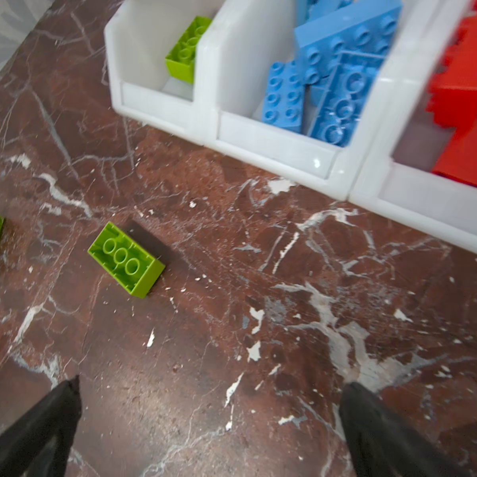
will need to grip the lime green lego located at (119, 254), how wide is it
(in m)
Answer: 0.033 metres
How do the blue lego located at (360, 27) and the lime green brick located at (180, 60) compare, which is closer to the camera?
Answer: the blue lego
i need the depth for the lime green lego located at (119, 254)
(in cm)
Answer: 23.2 centimetres
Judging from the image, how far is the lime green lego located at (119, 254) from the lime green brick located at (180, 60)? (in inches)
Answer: 7.7 inches
